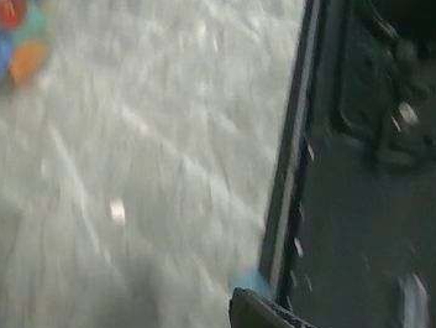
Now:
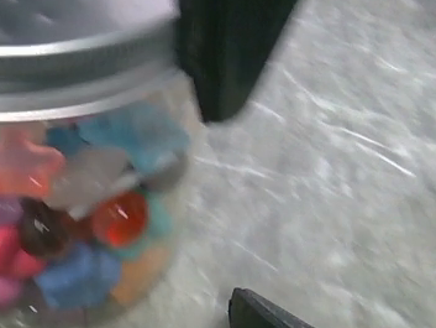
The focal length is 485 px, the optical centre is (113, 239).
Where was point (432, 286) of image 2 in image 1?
[252, 109]
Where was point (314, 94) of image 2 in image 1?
out of view
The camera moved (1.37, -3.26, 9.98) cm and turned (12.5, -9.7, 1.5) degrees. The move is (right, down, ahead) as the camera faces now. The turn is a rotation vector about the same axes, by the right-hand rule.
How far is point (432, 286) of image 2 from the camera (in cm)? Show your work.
Match in image 1: (252, 109)
Lens distortion: too large to triangulate
Estimated depth ~ 16.2 cm
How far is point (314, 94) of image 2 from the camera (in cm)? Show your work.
Match in image 1: out of view, so can't triangulate
Estimated depth ~ 21.3 cm
